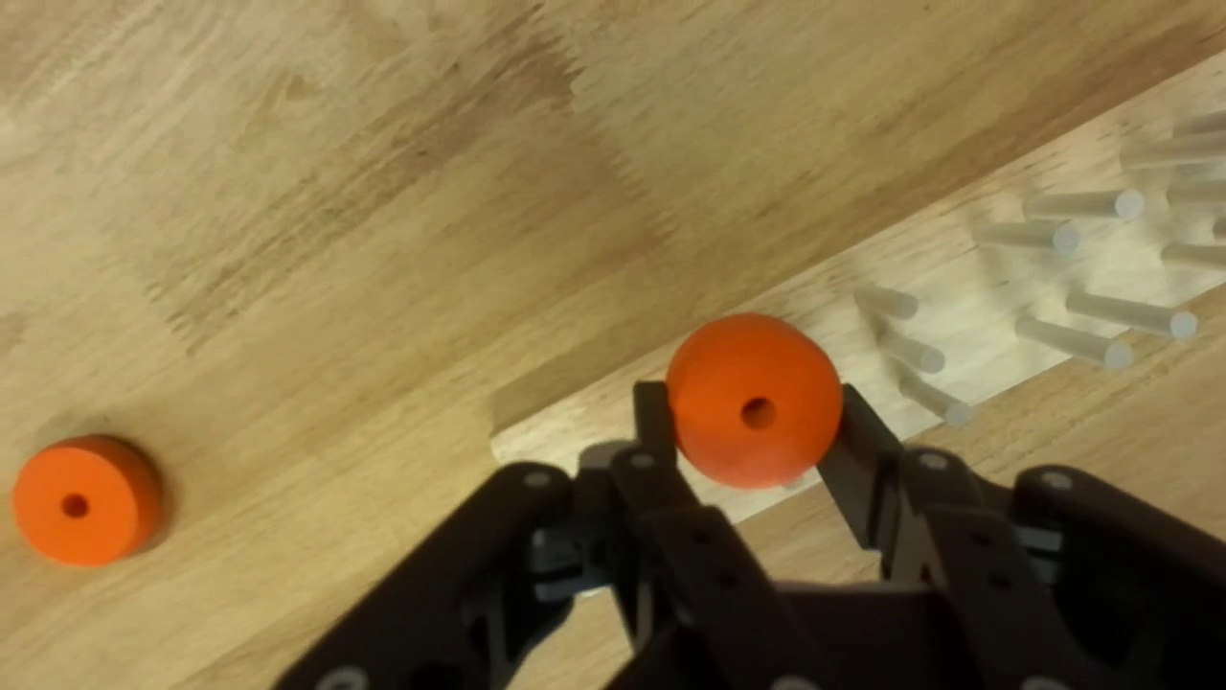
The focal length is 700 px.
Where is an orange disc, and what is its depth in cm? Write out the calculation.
Position in the image: (755, 389)
Edge pixels: (740, 314), (773, 486)
Size in pixels = sqrt((773 - 740)**2 + (486 - 314)**2) = 175 px
Physical size ~ 3.9 cm
Distance from the camera = focal length * physical size / size in pixels = 700 * 3.9 / 175 = 15.6 cm
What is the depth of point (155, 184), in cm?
19.1
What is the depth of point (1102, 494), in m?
0.115
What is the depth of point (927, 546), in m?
0.098
